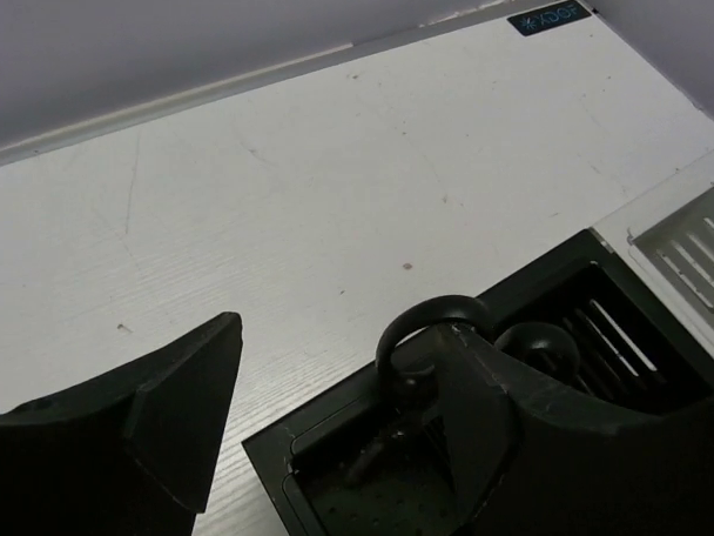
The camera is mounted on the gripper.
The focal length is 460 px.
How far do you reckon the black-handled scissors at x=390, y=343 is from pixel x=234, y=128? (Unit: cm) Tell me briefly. approx 30.0 centimeters
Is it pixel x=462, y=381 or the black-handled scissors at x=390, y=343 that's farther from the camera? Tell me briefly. The farther one is the black-handled scissors at x=390, y=343.
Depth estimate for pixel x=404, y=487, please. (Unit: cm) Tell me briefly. The depth is 26.6 centimeters.
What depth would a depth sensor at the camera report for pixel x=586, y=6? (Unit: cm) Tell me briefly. I'd say 59.1 centimeters.
